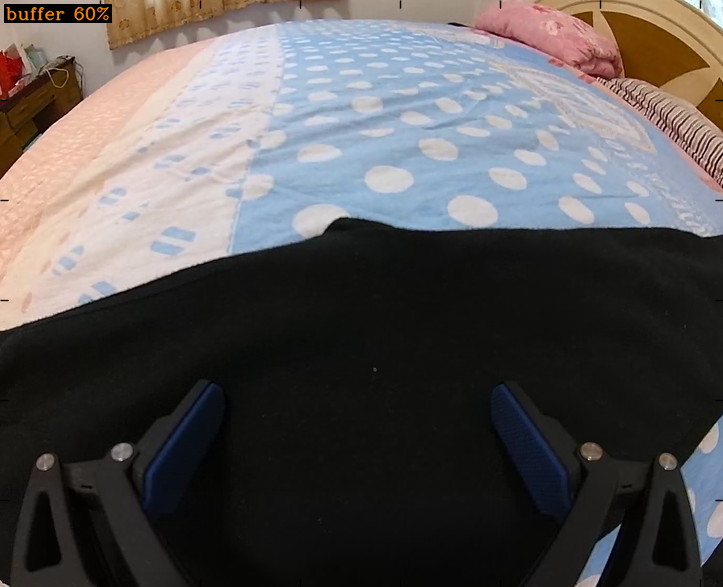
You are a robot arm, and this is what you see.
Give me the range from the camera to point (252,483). roughly 3.4 in
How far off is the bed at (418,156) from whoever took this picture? roughly 8.5 in
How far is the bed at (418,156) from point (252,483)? roughly 8.7 in
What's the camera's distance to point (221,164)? roughly 8.2 in
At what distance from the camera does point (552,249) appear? roughly 5.8 in
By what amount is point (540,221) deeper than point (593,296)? roughly 1.8 in
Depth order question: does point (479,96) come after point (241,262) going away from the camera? yes
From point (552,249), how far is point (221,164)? roughly 8.9 in
